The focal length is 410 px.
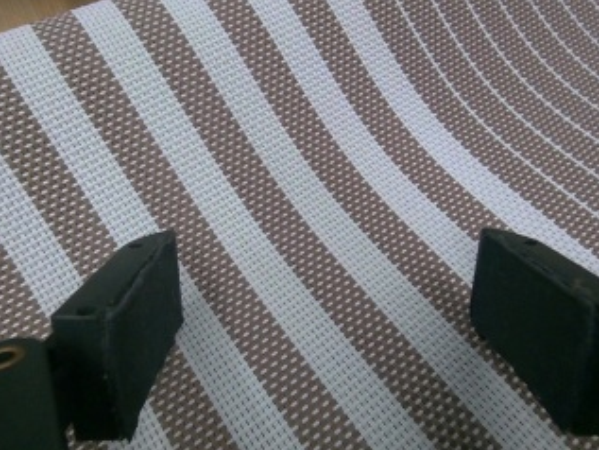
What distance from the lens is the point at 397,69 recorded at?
0.564 ft

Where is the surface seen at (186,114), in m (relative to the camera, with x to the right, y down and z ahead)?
(-0.042, -0.041, 0.150)

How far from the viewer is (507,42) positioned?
7.24 inches

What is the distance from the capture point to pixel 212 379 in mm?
112

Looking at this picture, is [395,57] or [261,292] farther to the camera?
[395,57]

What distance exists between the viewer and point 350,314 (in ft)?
0.410

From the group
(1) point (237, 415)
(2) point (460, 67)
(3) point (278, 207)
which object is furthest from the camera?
(2) point (460, 67)

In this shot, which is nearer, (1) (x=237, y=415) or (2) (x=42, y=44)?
(1) (x=237, y=415)

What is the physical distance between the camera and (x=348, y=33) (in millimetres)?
168

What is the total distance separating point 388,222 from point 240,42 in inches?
3.49

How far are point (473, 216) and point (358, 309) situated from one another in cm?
5.6

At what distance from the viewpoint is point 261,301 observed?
0.414 ft

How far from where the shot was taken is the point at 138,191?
0.136 m

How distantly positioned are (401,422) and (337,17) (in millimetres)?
149

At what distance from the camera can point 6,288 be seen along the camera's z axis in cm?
11.5

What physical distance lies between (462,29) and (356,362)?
0.150m

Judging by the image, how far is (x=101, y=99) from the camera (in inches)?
5.64

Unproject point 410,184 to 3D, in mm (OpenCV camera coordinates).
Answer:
(40, -15, 150)

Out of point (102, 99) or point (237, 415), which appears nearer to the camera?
point (237, 415)

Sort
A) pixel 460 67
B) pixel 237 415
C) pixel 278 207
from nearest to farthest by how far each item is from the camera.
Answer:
pixel 237 415, pixel 278 207, pixel 460 67

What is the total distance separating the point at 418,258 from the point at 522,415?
2.05 inches

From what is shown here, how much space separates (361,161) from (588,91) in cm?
11.3

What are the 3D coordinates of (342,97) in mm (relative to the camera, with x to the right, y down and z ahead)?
(17, -51, 163)
